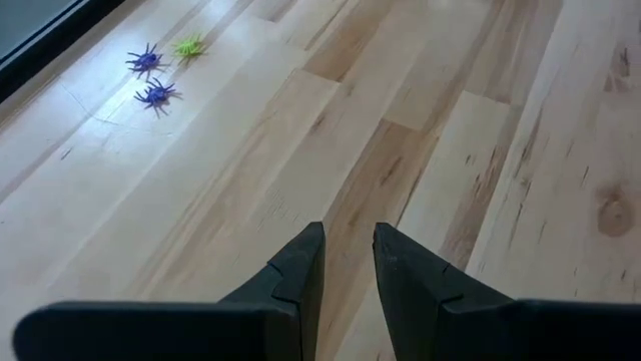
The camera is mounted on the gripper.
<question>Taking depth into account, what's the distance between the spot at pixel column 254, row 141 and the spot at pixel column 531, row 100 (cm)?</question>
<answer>Around 20 centimetres.</answer>
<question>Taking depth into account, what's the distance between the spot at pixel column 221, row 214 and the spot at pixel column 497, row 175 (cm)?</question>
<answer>Around 18 centimetres.</answer>
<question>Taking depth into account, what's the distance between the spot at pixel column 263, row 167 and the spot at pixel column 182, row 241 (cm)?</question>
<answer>Around 7 centimetres.</answer>
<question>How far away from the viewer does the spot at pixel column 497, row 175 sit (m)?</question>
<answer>Around 0.21 metres.</answer>
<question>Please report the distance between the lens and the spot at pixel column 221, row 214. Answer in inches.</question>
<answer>Around 9 inches.</answer>
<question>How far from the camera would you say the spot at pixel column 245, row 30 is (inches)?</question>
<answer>Around 12 inches.</answer>
